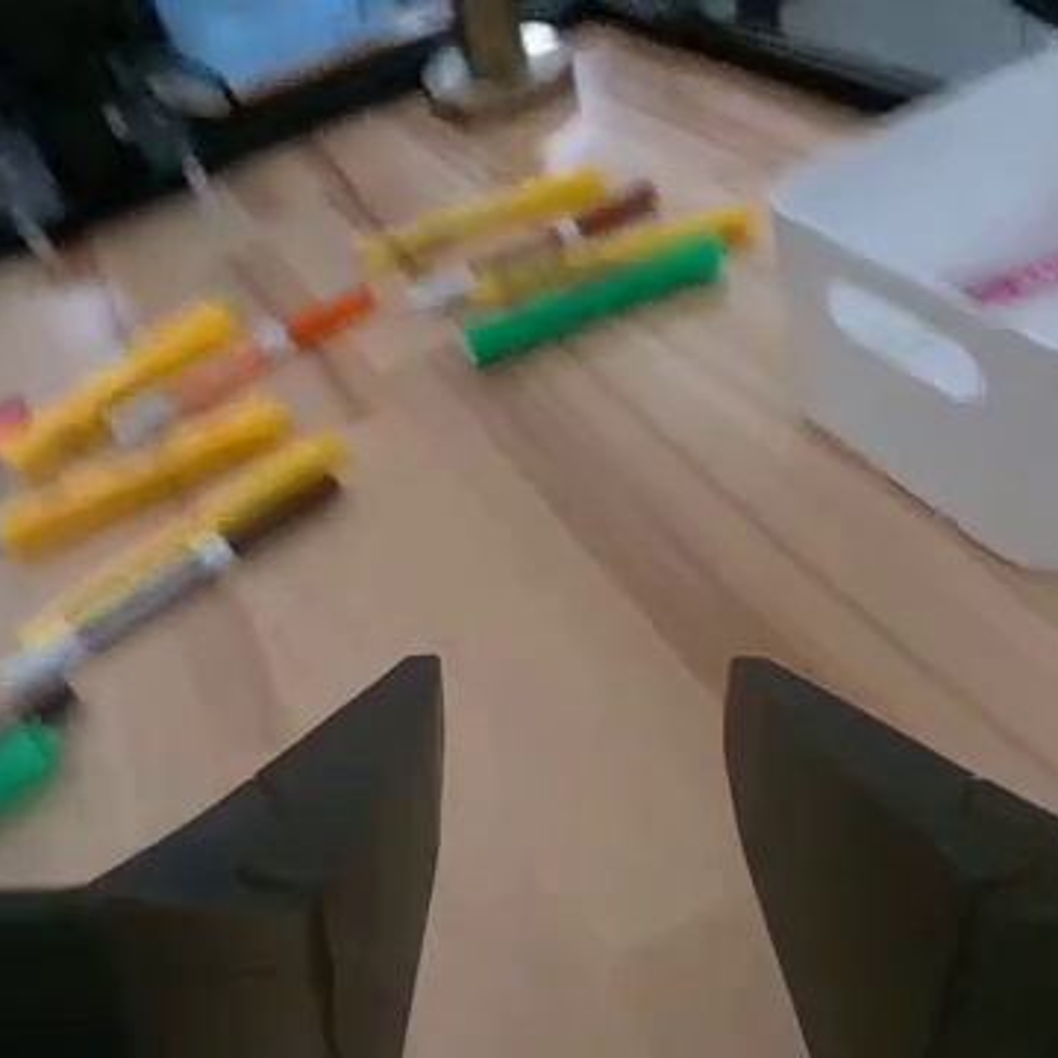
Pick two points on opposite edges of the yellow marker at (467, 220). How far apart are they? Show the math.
Actual span ≈ 13.2 cm
Opposite edges: (360, 254), (601, 179)
Span in pixels = √((601 - 360)² + (254 - 179)²) = 252 px
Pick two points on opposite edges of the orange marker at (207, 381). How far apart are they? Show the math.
Actual span ≈ 13.6 cm
Opposite edges: (112, 435), (368, 291)
Span in pixels = √((368 - 112)² + (435 - 291)²) = 294 px
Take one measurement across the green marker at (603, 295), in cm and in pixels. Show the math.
Actual span ≈ 12.2 cm
Opposite edges: (464, 348), (725, 249)
Span in pixels = √((725 - 464)² + (348 - 249)²) = 279 px
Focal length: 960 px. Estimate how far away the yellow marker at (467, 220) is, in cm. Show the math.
Depth = focal length · actual span / span in pixels = 960 · 13.2 / 252 = 50.3 cm
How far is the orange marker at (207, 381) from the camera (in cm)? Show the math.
Depth = focal length · actual span / span in pixels = 960 · 13.6 / 294 = 44.4 cm
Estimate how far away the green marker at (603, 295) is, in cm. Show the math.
Depth = focal length · actual span / span in pixels = 960 · 12.2 / 279 = 42.0 cm
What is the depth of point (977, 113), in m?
0.32
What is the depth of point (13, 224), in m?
0.60
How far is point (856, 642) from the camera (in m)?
0.27
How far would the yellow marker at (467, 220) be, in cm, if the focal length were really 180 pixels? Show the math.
Depth = focal length · actual span / span in pixels = 180 · 13.2 / 252 = 9.4 cm
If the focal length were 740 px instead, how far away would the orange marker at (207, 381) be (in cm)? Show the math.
Depth = focal length · actual span / span in pixels = 740 · 13.6 / 294 = 34.2 cm
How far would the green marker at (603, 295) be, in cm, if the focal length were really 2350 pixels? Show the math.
Depth = focal length · actual span / span in pixels = 2350 · 12.2 / 279 = 102.8 cm
